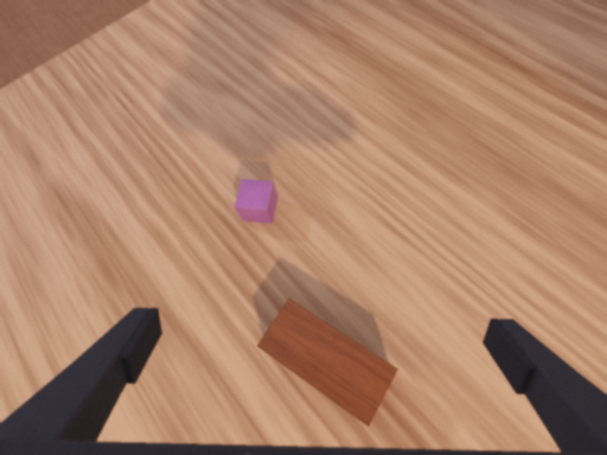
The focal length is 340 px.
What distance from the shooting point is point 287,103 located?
33.5 cm

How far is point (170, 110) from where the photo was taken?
13.68 inches

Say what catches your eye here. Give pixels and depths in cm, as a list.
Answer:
- block [328, 360]: 20.5 cm

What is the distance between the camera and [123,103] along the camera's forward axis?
35.8 centimetres

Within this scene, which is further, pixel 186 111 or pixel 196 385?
pixel 186 111

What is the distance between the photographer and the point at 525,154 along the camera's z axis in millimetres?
285

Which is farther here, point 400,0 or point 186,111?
point 400,0

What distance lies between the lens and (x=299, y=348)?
0.210 meters

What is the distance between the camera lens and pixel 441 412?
0.215m

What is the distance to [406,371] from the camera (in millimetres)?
226

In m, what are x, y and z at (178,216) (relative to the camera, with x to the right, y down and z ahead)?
(-0.107, -0.010, 0.294)

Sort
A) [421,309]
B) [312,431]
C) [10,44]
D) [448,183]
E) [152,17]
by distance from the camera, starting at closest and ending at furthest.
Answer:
[312,431] → [421,309] → [448,183] → [152,17] → [10,44]

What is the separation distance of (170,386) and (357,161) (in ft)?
0.743

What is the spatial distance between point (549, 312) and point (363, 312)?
12.5 centimetres

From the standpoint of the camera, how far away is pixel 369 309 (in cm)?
24.5

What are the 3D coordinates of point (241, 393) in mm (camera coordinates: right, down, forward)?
(-42, 112, 231)

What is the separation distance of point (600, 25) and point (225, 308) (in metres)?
0.443
